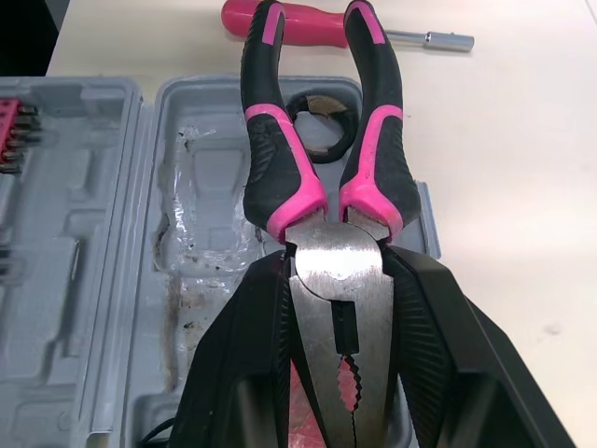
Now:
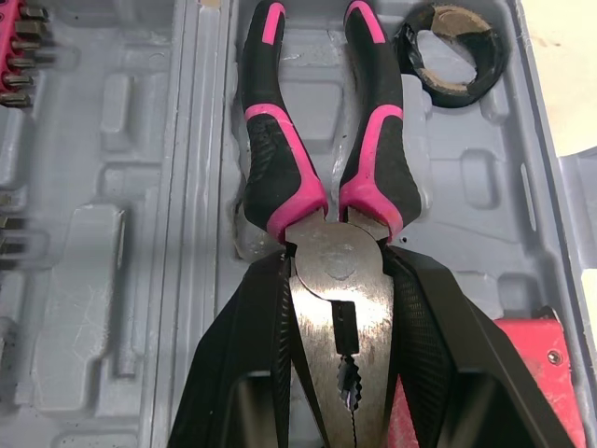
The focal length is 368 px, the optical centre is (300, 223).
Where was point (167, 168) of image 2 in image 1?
[109, 210]
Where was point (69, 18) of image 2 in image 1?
[53, 112]
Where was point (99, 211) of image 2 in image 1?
[61, 241]
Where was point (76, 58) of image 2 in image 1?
[55, 138]
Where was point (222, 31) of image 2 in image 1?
[156, 118]
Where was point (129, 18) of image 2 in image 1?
[94, 110]
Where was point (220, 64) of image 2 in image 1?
[153, 140]
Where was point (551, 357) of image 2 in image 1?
hidden
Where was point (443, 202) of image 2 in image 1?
hidden
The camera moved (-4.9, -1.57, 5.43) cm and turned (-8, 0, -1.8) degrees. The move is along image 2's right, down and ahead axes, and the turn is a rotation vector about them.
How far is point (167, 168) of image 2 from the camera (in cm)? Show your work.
Same point in image 1: (109, 210)
Lens distortion: small
Without the rotation = (109, 210) rotated by (8, 0, 1.8) degrees = (107, 152)
Disparity in x = 107 - 167 = -60 px
Pixels from centre = 107 - 300 = -193 px
Depth = (focal length * move right - pixels from centre * move ahead) / disparity = (368 * (-4.9) - (-193) * 5.43) / (-60) = (-1803.2 - (-1047.99)) / (-60) = -755.21 / (-60) = 12.6 cm
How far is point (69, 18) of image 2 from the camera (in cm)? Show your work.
Same point in image 1: (53, 112)
Lens distortion: small
Without the rotation = (53, 112) rotated by (8, 0, 1.8) degrees = (44, 45)
Disparity in y = 45 - 18 = 27 px
Pixels from centre = 45 - 223 = -178 px
Depth = (focal length * move down - pixels from centre * move ahead) / disparity = (368 * (-1.57) - (-178) * 5.43) / 27 = (-577.76 - (-966.54)) / 27 = 388.78 / 27 = 14.4 cm
